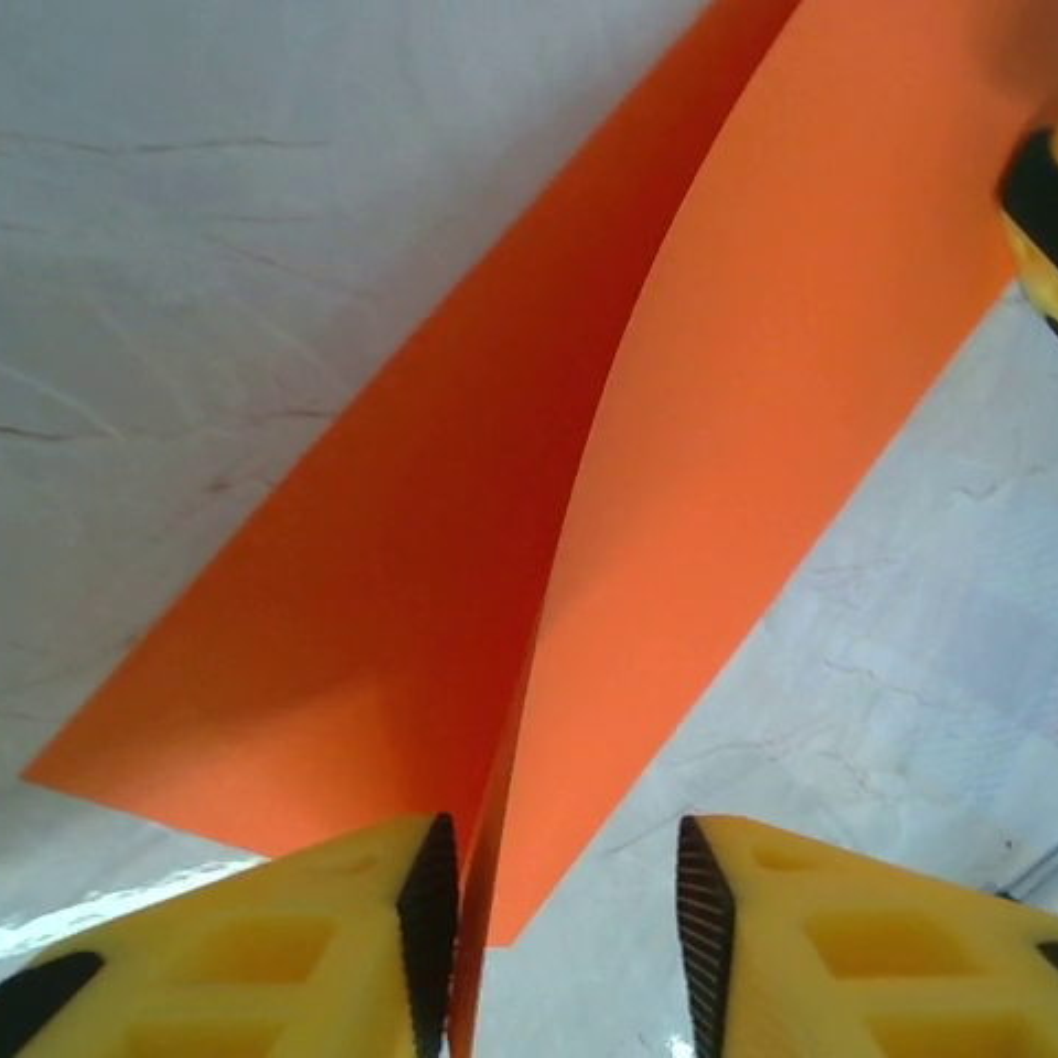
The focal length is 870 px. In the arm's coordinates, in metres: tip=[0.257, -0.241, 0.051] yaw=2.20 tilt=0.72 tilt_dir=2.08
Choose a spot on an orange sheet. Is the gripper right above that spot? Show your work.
Orange sheet: pixel (322, 688)
Spot straight below the gripper: (394, 699)
Error right in the picture ≈ -0.010 m
Error up in the picture ≈ 0.007 m
Picture right, in the arm's axes = (cos(yaw), sin(yaw)) = (cos(2.20), sin(2.20)) = (-0.589, 0.808)
Picture up, in the arm's axes = (-sin(yaw), cos(yaw)) = (-0.808, -0.589)
Move = error right * picture right + error up * picture up = -0.010 * (-0.589, 0.808) + 0.007 * (-0.808, -0.589) = (0.000, -0.012) m
New position = tip + move = (0.257, -0.241) + (0.000, -0.012) = (0.257, -0.253) m
Length of the move = sqrt(0.000^2 + (-0.012)^2) = 0.012 m
Lined up (within 0.02 m)? 0.012 < 0.02, so yes
